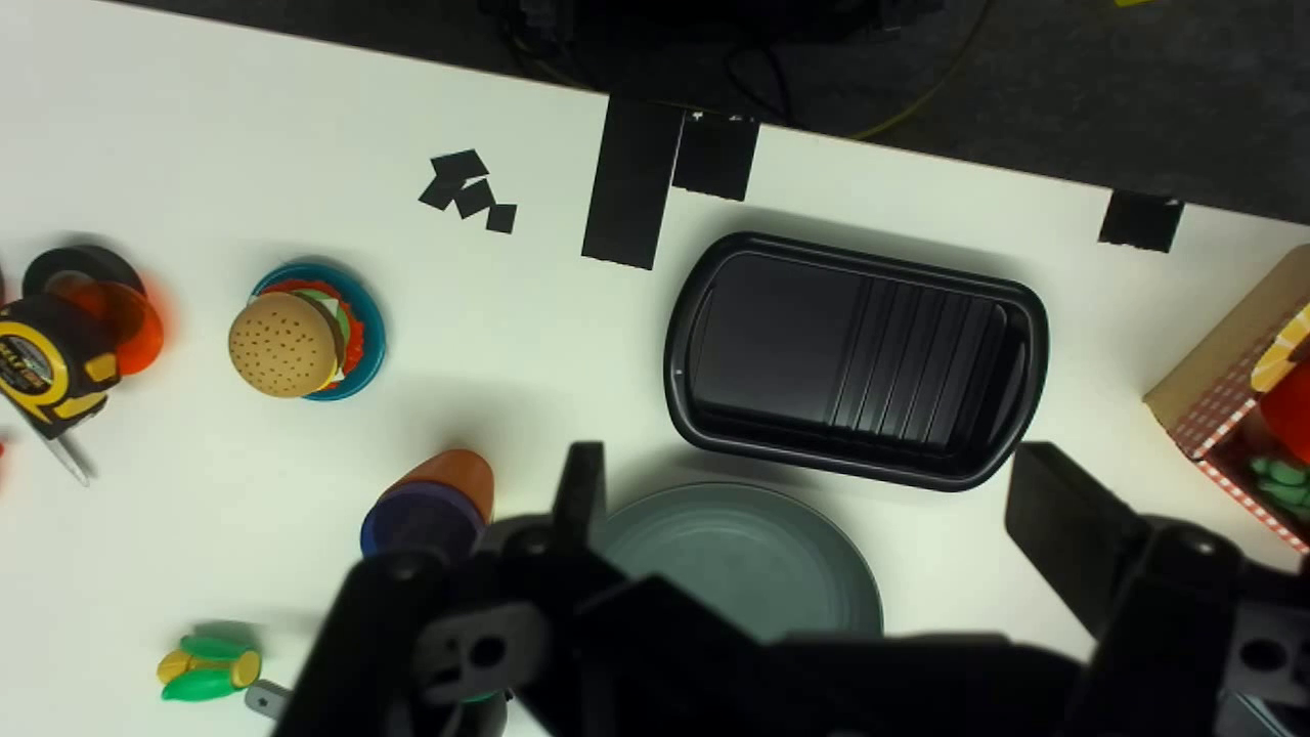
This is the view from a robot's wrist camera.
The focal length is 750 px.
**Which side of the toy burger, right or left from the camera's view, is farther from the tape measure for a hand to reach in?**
Right

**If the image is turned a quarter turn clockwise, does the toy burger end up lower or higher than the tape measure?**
Lower

